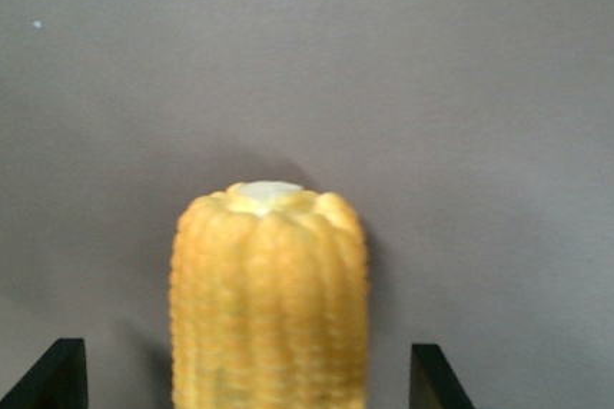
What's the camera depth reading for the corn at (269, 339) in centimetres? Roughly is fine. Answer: 13 cm, roughly.
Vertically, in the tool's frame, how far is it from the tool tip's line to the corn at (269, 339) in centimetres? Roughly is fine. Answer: It's 2 cm up.
